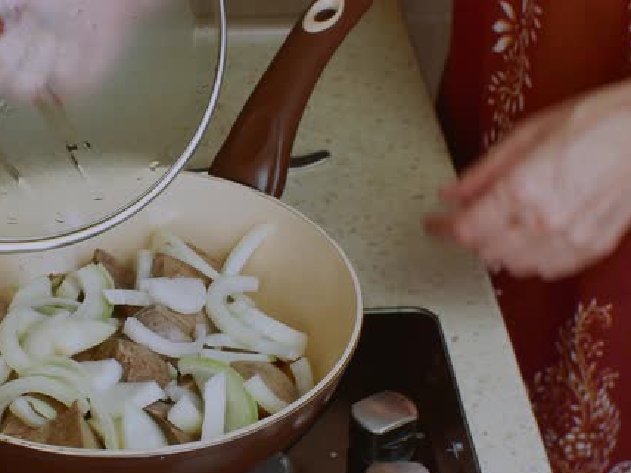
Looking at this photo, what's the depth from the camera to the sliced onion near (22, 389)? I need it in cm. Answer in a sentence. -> The z-distance from the camera to the sliced onion near (22, 389) is 77.4 centimeters.
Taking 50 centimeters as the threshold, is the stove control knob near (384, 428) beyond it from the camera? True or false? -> true
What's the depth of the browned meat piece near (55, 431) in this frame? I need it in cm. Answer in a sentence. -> Looking through the camera, the browned meat piece near (55, 431) is about 75.0 centimeters away.
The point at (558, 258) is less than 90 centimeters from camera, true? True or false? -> true
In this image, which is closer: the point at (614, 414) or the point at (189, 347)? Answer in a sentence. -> Of the point at (614, 414) and the point at (189, 347), nearest the camera position is the point at (189, 347).
